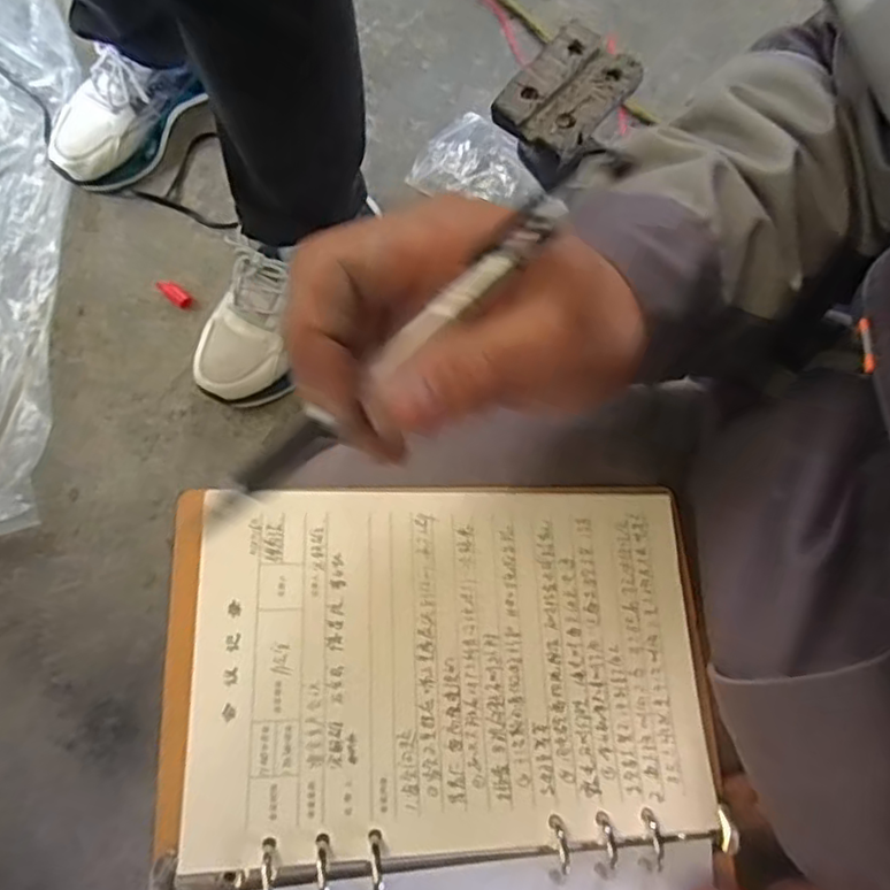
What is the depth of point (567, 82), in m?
0.636
